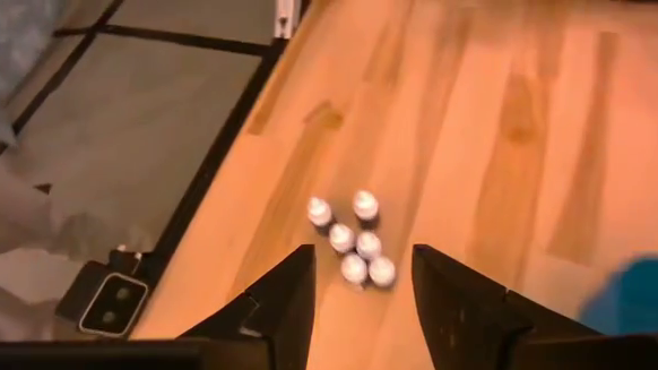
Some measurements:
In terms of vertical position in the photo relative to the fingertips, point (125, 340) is further down.
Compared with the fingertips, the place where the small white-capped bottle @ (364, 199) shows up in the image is higher.
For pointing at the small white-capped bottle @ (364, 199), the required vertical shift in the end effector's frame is down.
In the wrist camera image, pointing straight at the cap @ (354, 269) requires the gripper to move down.
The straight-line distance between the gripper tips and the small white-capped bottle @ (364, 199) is 0.15 meters.
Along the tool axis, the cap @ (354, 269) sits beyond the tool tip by 0.12 meters.
